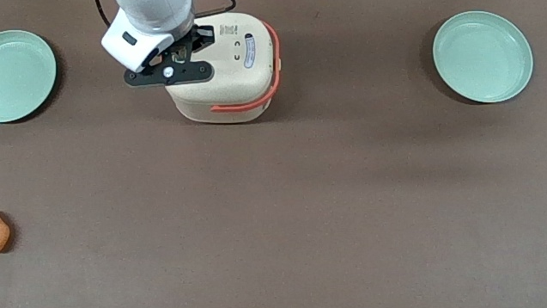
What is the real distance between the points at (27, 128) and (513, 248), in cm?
94.6
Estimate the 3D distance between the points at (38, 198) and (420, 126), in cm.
74.8
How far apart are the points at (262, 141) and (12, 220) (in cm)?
49.2
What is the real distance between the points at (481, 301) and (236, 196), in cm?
46.7
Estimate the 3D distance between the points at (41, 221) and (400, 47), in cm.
78.1
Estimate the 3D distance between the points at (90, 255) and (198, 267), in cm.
20.0
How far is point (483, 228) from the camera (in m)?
1.034
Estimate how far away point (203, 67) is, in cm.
75.6
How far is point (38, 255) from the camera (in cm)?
103.8
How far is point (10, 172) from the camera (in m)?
1.090
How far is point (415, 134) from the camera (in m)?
1.099
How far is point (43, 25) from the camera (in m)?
1.205
